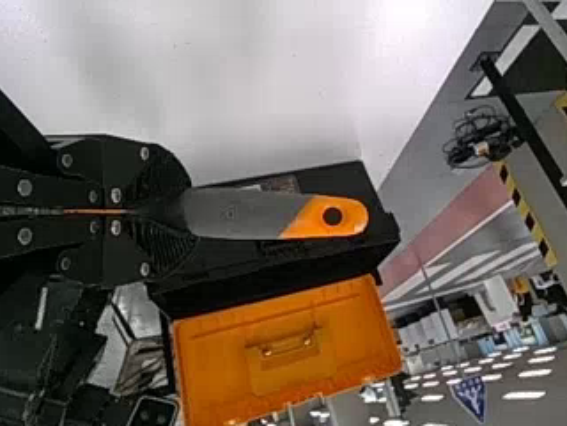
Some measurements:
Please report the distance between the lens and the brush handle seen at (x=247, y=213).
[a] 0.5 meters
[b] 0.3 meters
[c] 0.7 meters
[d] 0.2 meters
[d] 0.2 meters
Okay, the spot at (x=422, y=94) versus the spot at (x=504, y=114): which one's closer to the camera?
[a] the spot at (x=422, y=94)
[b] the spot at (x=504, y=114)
[a] the spot at (x=422, y=94)
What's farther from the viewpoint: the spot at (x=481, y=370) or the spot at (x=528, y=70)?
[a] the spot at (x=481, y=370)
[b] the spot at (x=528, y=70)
[a] the spot at (x=481, y=370)
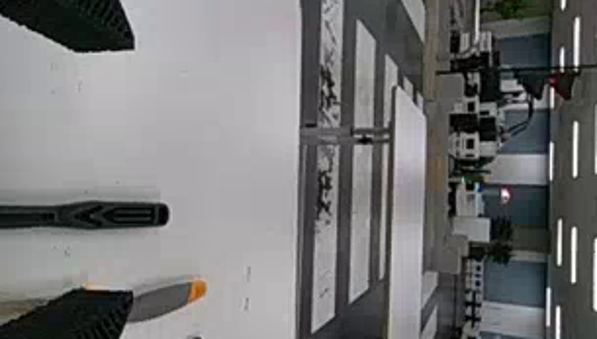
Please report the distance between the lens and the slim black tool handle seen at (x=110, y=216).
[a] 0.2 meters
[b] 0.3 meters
[b] 0.3 meters
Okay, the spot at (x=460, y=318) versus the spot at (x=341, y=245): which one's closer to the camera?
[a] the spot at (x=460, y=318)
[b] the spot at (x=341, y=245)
[b] the spot at (x=341, y=245)
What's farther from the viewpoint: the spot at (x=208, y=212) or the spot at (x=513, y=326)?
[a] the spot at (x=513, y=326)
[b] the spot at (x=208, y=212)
[a] the spot at (x=513, y=326)
